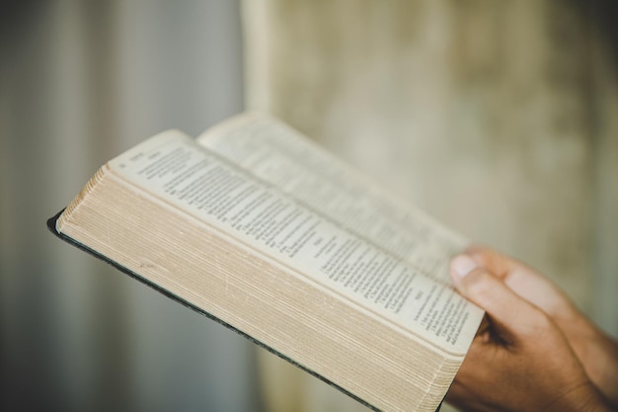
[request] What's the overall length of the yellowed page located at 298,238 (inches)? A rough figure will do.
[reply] 8 inches
